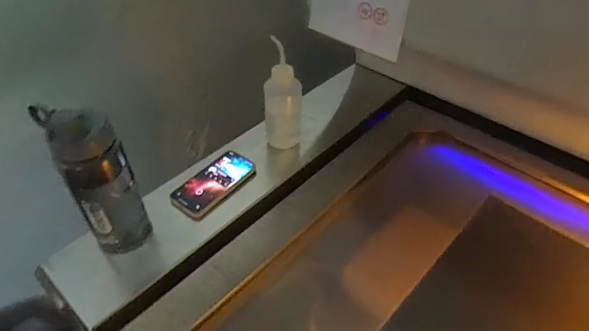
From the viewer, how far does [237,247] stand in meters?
0.684

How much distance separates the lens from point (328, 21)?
2.630ft

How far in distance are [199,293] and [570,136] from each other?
857mm

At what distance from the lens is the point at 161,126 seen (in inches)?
53.47

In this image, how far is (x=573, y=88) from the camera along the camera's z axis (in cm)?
87.6

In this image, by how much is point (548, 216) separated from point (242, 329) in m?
0.825

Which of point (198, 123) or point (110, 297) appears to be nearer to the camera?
point (110, 297)

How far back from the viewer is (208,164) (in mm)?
781

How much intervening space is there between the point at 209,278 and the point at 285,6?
3.696 feet

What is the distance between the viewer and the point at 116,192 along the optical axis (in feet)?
1.920

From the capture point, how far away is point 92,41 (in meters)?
1.026

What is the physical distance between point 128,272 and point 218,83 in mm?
919

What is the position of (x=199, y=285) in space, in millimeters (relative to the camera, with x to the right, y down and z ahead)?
(-148, 186, 622)

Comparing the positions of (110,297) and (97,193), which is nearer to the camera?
(97,193)

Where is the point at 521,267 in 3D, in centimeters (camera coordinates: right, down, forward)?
(38.1, 17.1, 68.4)

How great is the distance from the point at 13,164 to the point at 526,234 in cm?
129.3

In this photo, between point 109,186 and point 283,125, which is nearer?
point 109,186

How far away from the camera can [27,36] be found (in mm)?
873

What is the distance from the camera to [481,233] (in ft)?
2.397

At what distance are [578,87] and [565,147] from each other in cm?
14.1

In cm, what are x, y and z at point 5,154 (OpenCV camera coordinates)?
(-81.8, -3.3, 113.4)

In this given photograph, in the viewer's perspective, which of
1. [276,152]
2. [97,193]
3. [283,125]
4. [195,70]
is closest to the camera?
[97,193]

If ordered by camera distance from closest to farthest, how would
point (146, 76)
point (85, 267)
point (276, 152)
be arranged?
point (85, 267) → point (276, 152) → point (146, 76)
